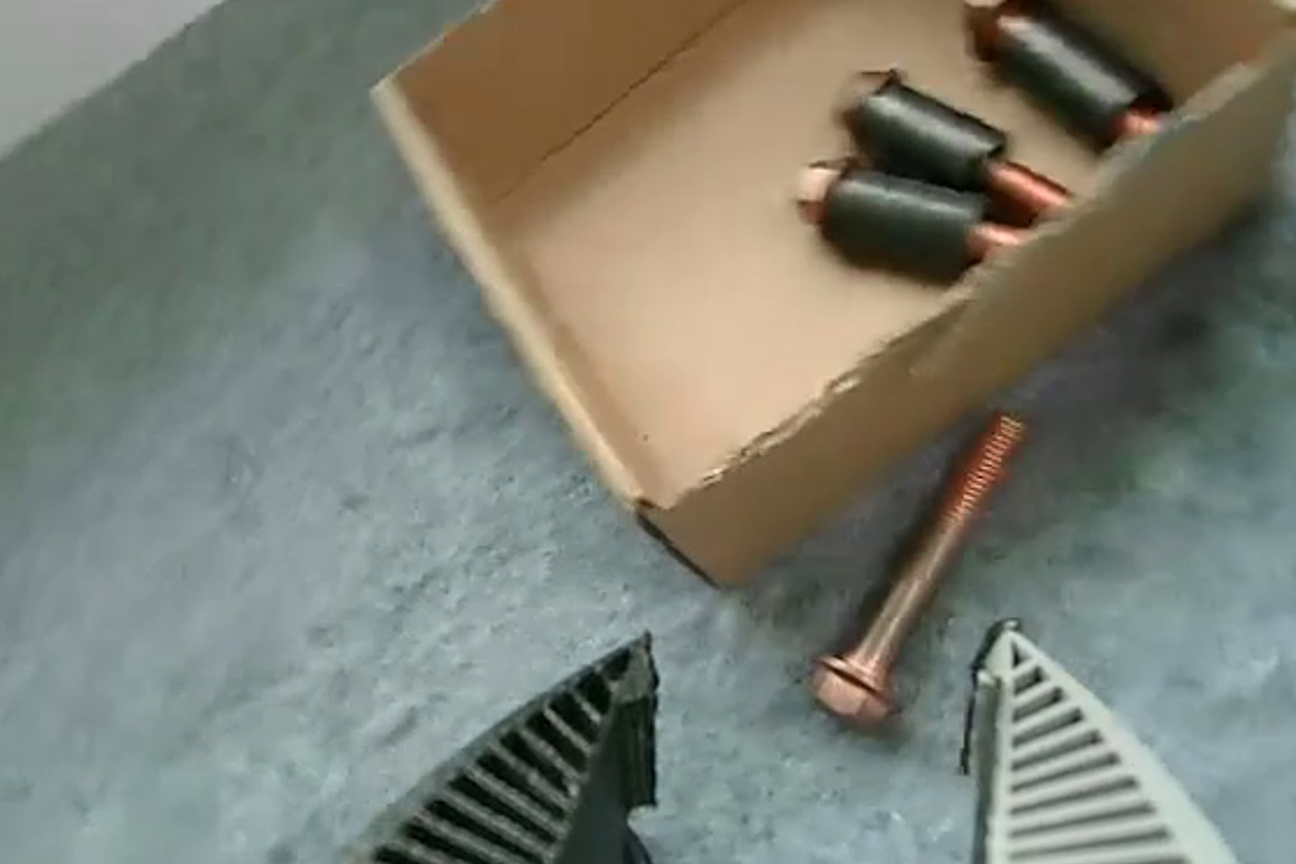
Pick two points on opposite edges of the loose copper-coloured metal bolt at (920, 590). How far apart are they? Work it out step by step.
Physical size ≈ 7.1 cm
Opposite edges: (836, 714), (1021, 444)
Size in the image = sqrt((1021 - 836)^2 + (714 - 444)^2) = 327 px
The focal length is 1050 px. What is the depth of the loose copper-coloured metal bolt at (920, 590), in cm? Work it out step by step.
Distance from the camera = focal length * physical size / size in the image = 1050 * 7.1 / 327 = 22.8 cm
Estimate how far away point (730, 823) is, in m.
0.218
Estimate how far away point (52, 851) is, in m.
0.282
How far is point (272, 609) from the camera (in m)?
0.285
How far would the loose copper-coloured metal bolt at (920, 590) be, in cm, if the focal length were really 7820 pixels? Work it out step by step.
Distance from the camera = focal length * physical size / size in the image = 7820 * 7.1 / 327 = 169.8 cm
